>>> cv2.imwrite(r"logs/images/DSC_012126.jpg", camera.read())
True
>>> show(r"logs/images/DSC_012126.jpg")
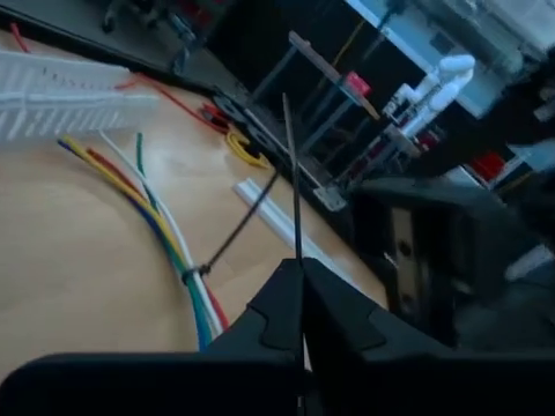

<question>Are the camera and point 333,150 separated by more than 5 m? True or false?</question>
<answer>false</answer>
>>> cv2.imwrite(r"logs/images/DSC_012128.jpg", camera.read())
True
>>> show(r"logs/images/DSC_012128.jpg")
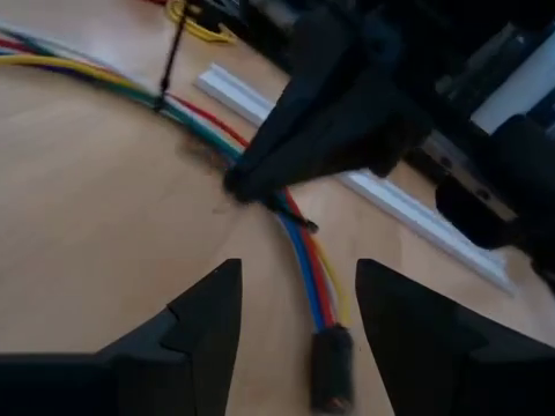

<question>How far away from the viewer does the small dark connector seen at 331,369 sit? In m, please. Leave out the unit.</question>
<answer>0.17</answer>
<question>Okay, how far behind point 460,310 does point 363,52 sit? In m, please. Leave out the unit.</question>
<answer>0.09</answer>
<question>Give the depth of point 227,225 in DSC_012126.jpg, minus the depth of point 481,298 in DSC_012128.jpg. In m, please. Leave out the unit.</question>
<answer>0.06</answer>
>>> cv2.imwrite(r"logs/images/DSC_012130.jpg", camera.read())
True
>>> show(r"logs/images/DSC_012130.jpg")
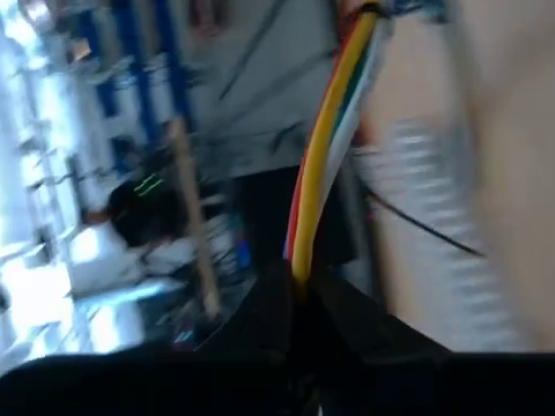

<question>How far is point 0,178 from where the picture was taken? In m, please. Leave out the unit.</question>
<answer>3.61</answer>
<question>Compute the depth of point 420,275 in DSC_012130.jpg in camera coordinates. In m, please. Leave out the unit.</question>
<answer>0.40</answer>
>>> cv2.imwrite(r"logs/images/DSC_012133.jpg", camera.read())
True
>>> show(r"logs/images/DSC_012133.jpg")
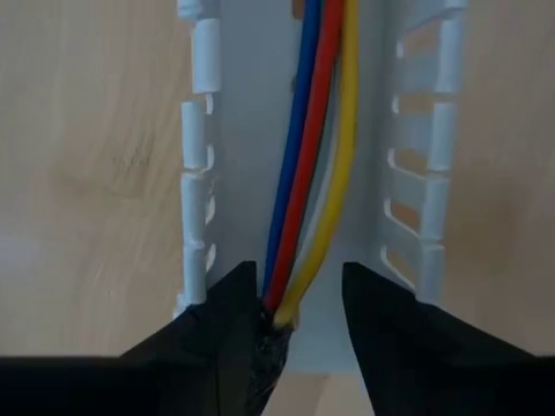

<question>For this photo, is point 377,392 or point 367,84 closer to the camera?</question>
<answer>point 377,392</answer>
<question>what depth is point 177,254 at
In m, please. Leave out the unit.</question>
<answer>0.14</answer>
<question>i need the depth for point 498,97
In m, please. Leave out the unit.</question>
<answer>0.11</answer>
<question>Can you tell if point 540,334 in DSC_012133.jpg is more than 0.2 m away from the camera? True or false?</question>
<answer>false</answer>
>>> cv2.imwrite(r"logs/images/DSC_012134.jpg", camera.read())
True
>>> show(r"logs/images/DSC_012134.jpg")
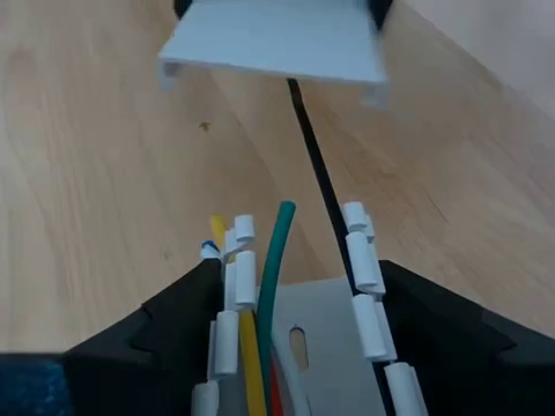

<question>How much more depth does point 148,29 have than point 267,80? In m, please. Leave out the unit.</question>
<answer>0.03</answer>
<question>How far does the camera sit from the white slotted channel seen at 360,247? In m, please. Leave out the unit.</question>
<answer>0.09</answer>
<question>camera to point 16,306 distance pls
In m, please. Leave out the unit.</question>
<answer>0.13</answer>
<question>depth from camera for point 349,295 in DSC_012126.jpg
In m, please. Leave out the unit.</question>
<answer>0.08</answer>
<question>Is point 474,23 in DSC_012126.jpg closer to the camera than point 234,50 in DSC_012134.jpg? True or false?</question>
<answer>false</answer>
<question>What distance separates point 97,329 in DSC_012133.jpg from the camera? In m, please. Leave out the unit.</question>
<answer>0.15</answer>
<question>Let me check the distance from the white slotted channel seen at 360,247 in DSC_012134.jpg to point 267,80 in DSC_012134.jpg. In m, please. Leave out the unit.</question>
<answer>0.13</answer>
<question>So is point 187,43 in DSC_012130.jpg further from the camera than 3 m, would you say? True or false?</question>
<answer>true</answer>
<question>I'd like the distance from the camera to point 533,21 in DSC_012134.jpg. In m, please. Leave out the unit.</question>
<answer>0.21</answer>
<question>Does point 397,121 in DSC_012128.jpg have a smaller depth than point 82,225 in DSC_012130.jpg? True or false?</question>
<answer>true</answer>
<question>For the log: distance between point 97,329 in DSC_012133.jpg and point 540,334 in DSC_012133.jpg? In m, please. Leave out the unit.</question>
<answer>0.16</answer>
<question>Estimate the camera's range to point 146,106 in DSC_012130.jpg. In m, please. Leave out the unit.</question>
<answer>3.93</answer>
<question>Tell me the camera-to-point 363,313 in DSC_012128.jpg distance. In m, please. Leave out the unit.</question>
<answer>0.10</answer>
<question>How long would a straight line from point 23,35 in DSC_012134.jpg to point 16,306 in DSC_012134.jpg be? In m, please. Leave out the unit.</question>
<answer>0.18</answer>
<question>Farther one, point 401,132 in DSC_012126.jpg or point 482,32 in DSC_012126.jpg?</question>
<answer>point 482,32 in DSC_012126.jpg</answer>
